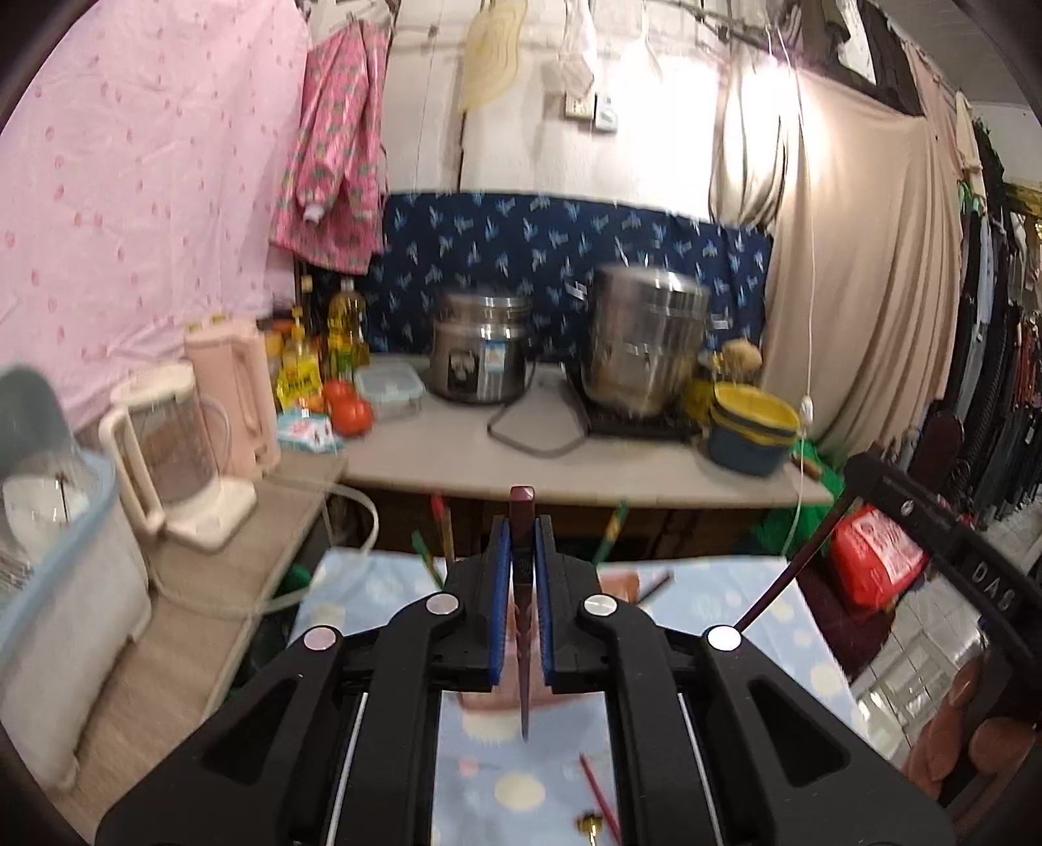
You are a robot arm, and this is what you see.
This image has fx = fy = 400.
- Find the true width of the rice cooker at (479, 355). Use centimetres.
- 21.9 centimetres
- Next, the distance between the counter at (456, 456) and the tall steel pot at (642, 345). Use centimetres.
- 43.9 centimetres
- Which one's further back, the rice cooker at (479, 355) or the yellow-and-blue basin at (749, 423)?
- the rice cooker
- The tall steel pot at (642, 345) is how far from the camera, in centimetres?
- 79.8 centimetres
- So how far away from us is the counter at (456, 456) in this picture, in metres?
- 0.755 metres
